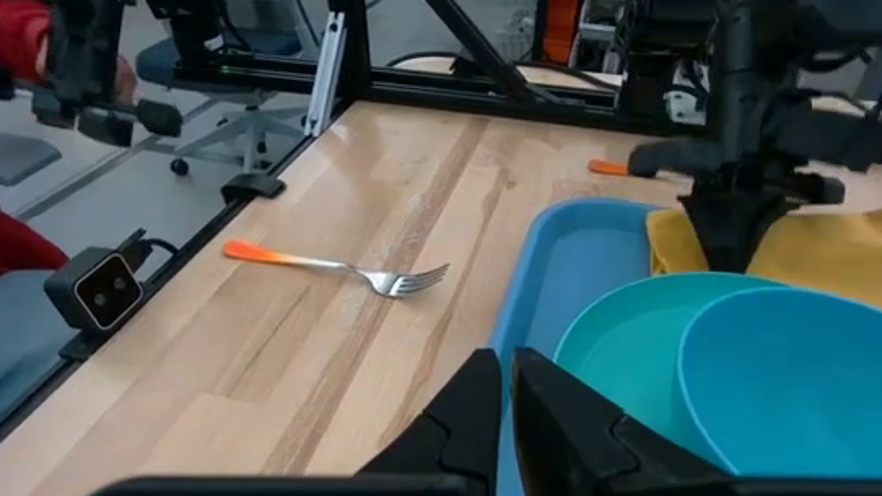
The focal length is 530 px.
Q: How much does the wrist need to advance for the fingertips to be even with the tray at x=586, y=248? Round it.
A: About 34 cm
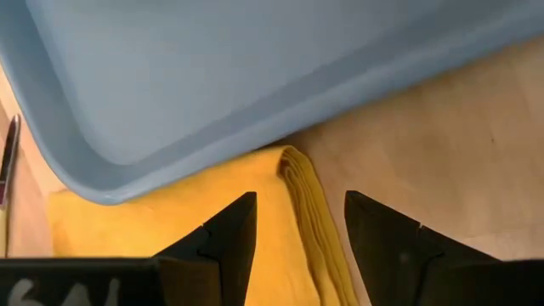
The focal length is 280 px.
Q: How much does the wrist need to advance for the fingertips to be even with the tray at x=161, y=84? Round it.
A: About 7 cm
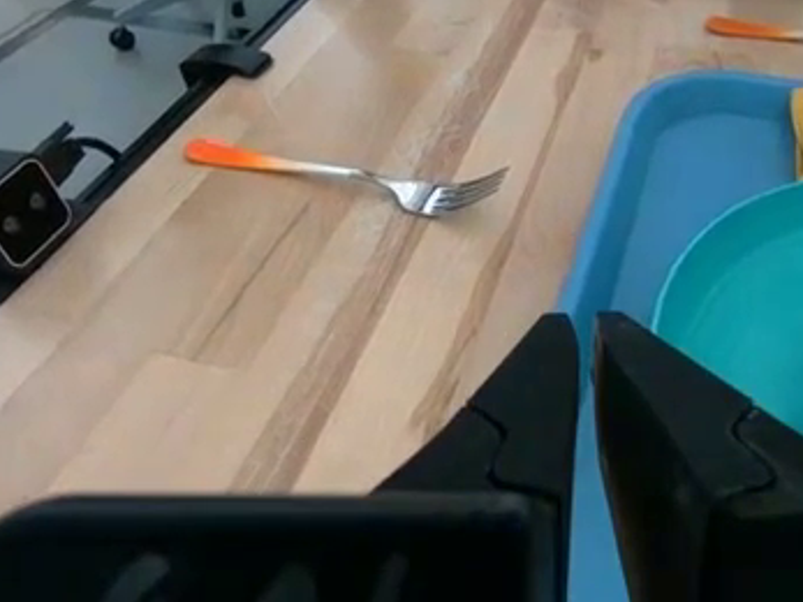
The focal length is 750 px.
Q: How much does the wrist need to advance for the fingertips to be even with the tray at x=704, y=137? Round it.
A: About 35 cm
